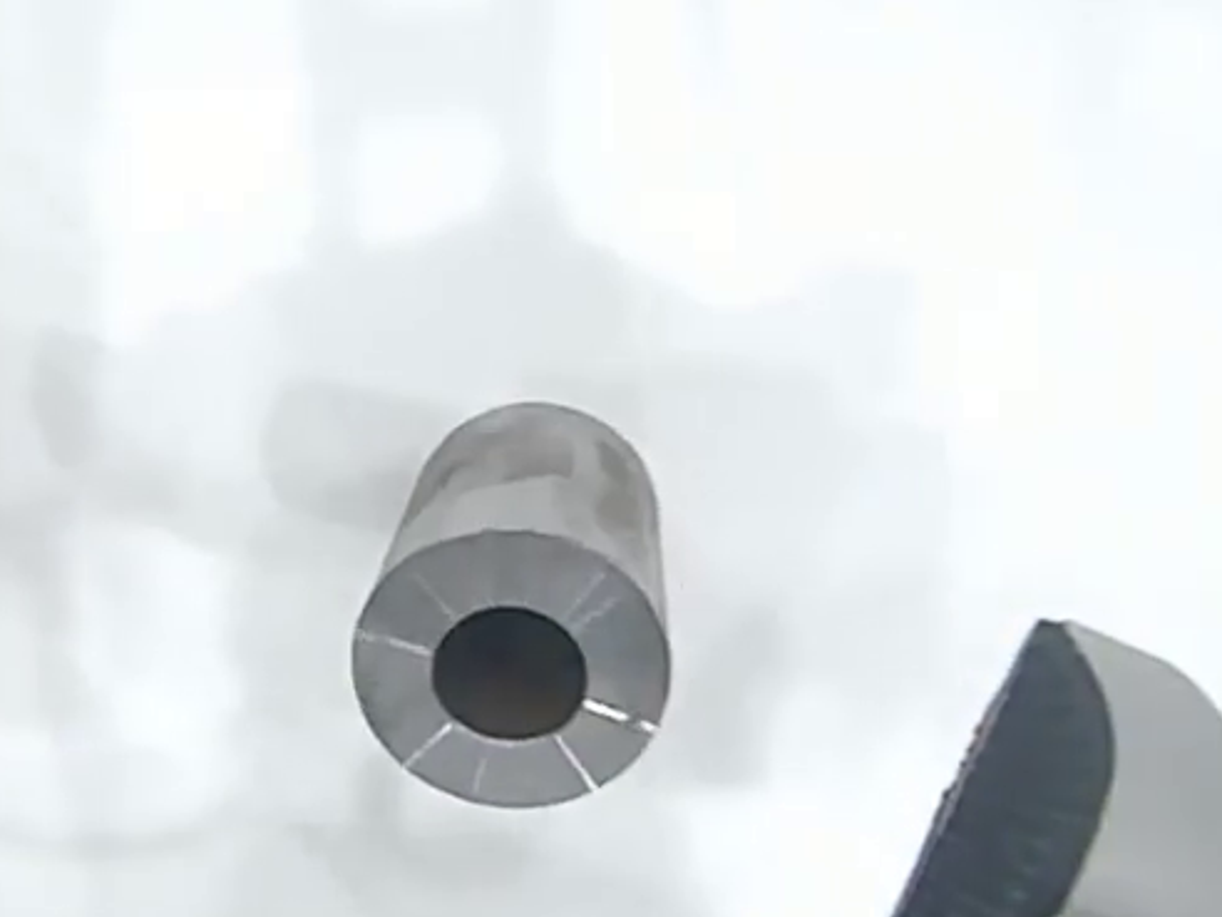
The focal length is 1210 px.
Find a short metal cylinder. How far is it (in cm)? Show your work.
Position in the image: (522, 567)
Edge pixels: (363, 606), (664, 606)
Apparent size = 664 - 363 = 301 px
Physical size ~ 3.5 cm
Distance from the camera = focal length * physical size / apparent size = 1210 * 3.5 / 301 = 14.1 cm
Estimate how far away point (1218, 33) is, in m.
0.147
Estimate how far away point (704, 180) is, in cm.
16.3
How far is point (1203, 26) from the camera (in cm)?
14.7
